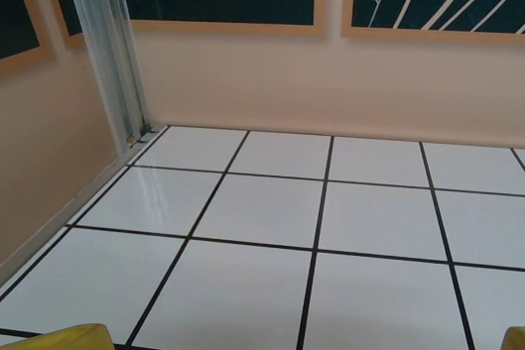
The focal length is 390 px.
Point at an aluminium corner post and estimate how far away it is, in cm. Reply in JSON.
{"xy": [109, 53], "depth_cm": 44.9}
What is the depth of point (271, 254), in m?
0.294
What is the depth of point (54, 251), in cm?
29.5
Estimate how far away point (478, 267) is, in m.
0.283
